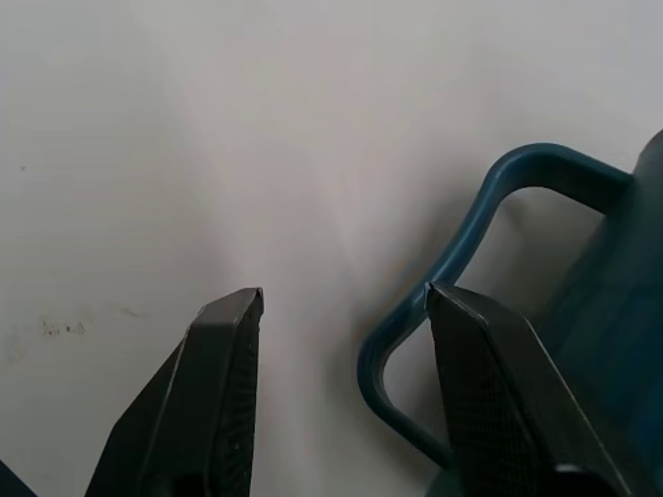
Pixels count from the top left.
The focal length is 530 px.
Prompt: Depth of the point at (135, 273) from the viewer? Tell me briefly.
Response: 6.4 in or so.

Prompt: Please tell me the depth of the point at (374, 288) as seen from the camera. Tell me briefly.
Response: Roughly 6.4 in from the viewpoint.

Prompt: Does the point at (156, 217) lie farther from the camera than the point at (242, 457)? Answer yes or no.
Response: yes

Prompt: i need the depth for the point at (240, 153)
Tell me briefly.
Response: The point at (240, 153) sits about 6.8 in away.

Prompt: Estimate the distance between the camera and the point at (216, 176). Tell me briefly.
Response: 6.8 in.

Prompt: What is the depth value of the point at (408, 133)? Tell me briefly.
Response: It's roughly 6.9 in from the lens.

